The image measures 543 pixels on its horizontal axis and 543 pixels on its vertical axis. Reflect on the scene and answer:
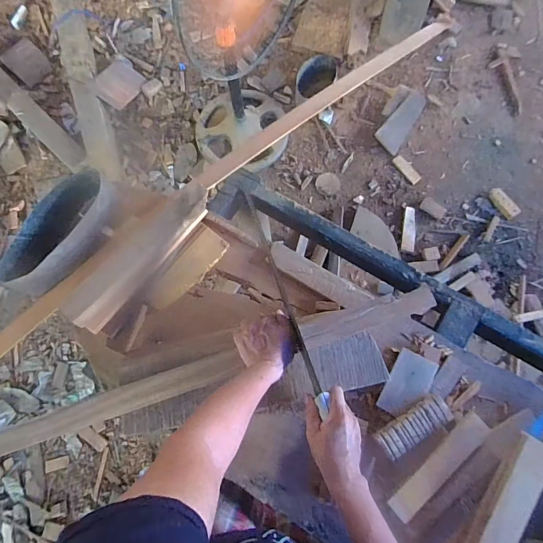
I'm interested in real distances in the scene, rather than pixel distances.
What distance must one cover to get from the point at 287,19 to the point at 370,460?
1.84 metres

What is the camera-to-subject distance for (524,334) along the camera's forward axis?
2.293 ft

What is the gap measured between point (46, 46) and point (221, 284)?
70.92 inches

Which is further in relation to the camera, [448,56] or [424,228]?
[448,56]

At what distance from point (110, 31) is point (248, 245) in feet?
5.46

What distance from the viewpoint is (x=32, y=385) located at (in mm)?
1439

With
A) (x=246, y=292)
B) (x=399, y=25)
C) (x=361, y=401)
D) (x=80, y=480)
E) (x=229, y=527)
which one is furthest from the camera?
(x=399, y=25)

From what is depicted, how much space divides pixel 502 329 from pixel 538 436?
7.38 inches

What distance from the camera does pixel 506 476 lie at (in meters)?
0.59

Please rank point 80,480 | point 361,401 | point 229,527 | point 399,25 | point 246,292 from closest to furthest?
point 229,527 → point 361,401 → point 246,292 → point 80,480 → point 399,25

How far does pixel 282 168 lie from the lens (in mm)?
1557

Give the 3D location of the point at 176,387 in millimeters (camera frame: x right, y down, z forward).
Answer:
(-157, 192, 617)

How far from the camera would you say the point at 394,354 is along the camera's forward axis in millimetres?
694

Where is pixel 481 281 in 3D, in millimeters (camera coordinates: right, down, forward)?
(777, 37, 1374)

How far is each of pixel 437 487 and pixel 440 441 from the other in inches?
2.77

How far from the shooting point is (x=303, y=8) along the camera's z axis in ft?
5.53

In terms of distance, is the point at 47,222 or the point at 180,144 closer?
the point at 47,222

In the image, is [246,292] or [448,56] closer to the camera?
[246,292]

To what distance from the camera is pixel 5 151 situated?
5.456 feet

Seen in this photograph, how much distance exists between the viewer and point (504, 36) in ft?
5.58

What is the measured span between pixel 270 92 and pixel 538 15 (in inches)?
51.92

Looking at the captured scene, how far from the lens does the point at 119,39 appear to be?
177.4cm

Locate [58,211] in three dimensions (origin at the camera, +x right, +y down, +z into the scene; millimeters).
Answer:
(-420, -118, 736)
